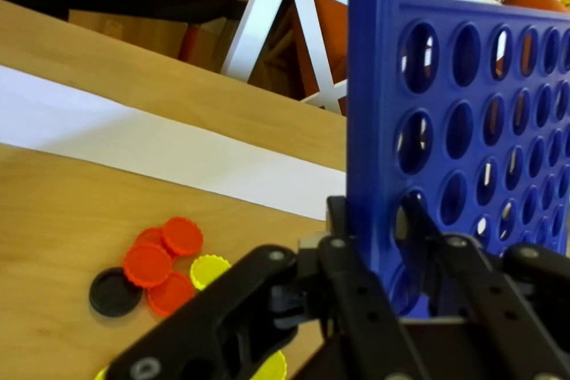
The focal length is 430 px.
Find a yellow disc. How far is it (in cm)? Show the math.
Position in the image: (211, 265)
Endpoints: (191, 280), (220, 256)
Apparent size = √((220 - 191)² + (280 - 256)²) = 38 px
Physical size ≈ 2.7 cm
Distance = focal length × physical size / apparent size = 430 × 2.7 / 38 = 30.6 cm
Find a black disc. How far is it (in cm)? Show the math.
Position in the image: (116, 294)
Endpoints: (96, 276), (129, 311)
Apparent size = √((129 - 96)² + (311 - 276)²) = 48 px
Physical size ≈ 3.0 cm
Distance = focal length × physical size / apparent size = 430 × 3.0 / 48 = 26.9 cm
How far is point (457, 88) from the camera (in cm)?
16.6
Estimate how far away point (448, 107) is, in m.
0.166
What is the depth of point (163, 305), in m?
0.273
